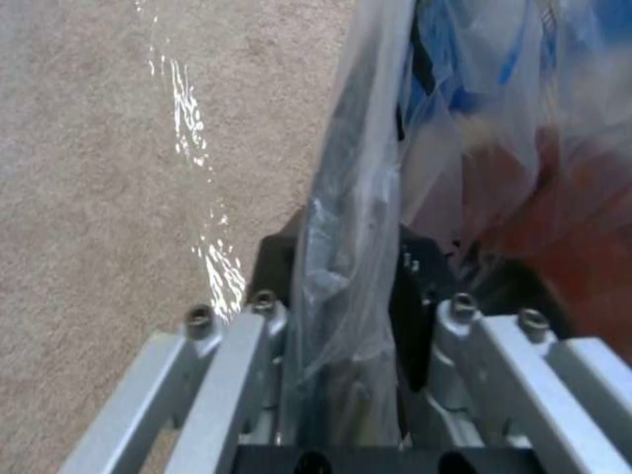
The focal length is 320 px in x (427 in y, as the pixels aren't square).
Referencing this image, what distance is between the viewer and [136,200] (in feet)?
1.117

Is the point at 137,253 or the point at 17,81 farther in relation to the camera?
the point at 17,81

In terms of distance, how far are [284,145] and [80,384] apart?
0.264m

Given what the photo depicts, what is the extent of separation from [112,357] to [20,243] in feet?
0.454

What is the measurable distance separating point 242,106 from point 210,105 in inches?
1.44

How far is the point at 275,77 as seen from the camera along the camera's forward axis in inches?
15.10

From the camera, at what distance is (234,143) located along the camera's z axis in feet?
1.184

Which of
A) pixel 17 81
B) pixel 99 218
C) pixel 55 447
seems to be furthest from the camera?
pixel 17 81

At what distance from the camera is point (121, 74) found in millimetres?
380

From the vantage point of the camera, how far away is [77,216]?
0.334 meters

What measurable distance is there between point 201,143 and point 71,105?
0.518 feet

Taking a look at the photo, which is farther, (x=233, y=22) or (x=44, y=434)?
(x=233, y=22)

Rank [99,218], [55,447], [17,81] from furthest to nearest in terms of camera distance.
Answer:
[17,81] > [99,218] > [55,447]

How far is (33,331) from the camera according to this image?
306 mm

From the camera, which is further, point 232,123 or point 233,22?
point 233,22

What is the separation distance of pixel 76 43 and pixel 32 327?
0.258 metres

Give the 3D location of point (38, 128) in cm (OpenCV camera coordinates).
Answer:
(-31.3, -9.3, 35.9)

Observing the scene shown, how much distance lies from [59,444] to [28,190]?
20.0cm

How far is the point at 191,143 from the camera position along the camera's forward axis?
0.359 metres

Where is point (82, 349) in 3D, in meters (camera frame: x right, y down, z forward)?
(-0.222, 0.079, 0.303)

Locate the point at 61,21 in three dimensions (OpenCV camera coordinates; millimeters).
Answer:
(-319, -204, 399)

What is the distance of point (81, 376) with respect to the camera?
0.297m

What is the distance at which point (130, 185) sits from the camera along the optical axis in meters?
0.344
